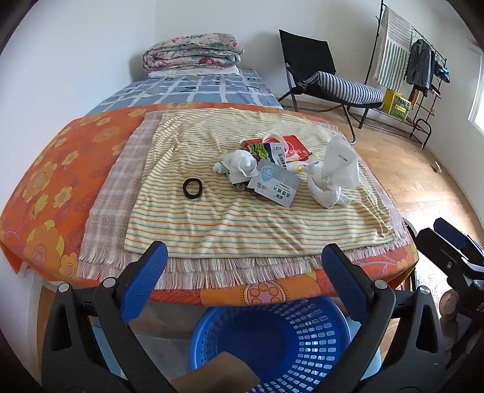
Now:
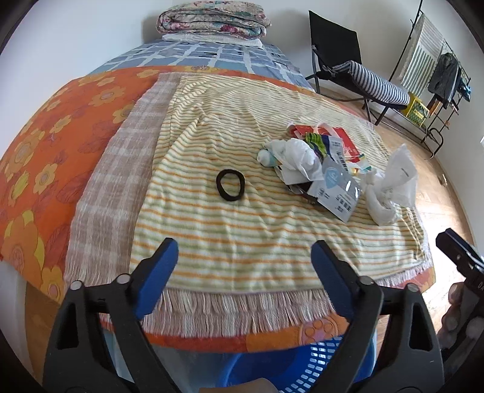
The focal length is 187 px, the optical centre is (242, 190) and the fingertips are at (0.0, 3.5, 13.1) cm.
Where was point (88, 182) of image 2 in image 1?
[97, 196]
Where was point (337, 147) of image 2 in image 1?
[278, 150]
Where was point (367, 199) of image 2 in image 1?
[308, 187]
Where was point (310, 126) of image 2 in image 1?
[260, 139]
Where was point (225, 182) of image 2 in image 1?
[189, 187]
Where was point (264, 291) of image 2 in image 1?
[214, 256]
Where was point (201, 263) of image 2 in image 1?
[170, 238]
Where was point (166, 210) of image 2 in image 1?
[150, 207]
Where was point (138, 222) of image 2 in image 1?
[131, 215]
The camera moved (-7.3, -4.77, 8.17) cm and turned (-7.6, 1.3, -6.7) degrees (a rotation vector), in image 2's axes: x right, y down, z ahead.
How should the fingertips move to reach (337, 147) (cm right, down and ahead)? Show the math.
In image 1: (278, 150)
Lens distortion: too large to triangulate
Estimated depth ≈ 25.5 cm
Right of the camera ≈ 14.4 cm
Down from the camera ≈ -6.7 cm
Offset = (right, down, depth) − fingertips = (14.4, -6.7, 25.5) − (0.0, 3.5, 13.1) = (14.4, -10.2, 12.4) cm
Between the fingers? no
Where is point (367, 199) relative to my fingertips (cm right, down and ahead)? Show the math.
In image 1: (308, 187)
Lens distortion: too large to triangulate
Estimated depth ≈ 23.0 cm
Right of the camera ≈ 18.4 cm
Down from the camera ≈ 1.3 cm
Offset = (right, down, depth) − fingertips = (18.4, 1.3, 23.0) − (0.0, 3.5, 13.1) = (18.4, -2.2, 9.9) cm
Between the fingers? no
